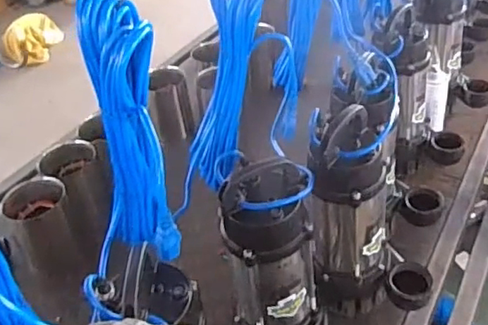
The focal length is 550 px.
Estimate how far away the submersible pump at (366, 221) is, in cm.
90.3
